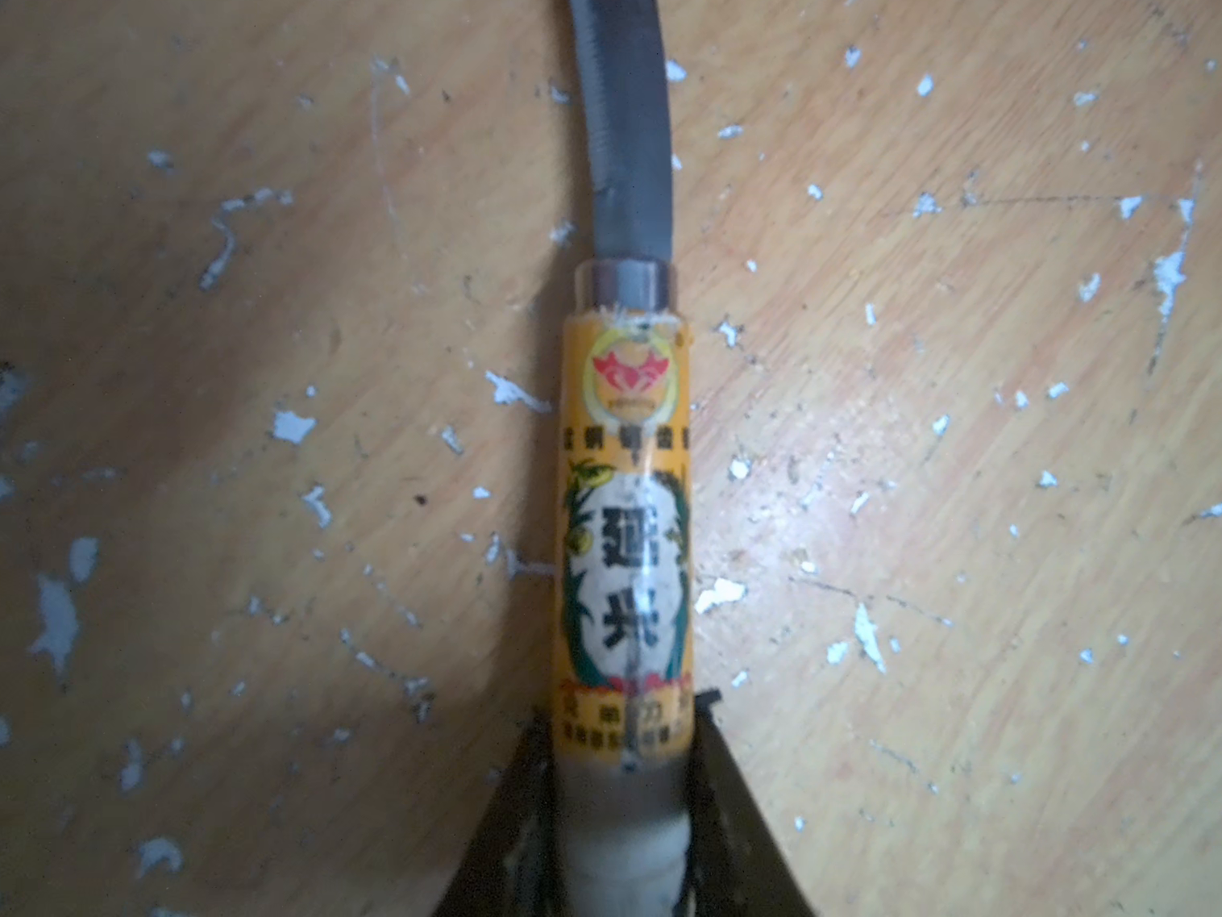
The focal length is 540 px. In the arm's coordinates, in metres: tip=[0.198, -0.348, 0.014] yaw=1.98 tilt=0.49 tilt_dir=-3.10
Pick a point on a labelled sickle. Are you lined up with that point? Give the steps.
Labelled sickle: pixel (624, 537)
Where the gripper would land: (612, 746)
Error right in the image ≈ -0.001 m
Error up in the image ≈ 0.038 m
Image right, in the arm's axes = (cos(yaw), sin(yaw)) = (cos(1.98), sin(1.98)) = (-0.398, 0.917)
Image up, in the arm's axes = (-sin(yaw), cos(yaw)) = (-0.917, -0.398)
Move = error right · image right + error up · image up = -0.001 · (-0.398, 0.917) + 0.038 · (-0.917, -0.398) = (-0.034, -0.016) m
Target = tip + move = (0.198, -0.348) + (-0.034, -0.016) = (0.164, -0.364) m
Length of the move = √((-0.034)² + (-0.016)²) = 0.038 m
Lined up (within 0.02 m)? 0.038 ≥ 0.02, so no
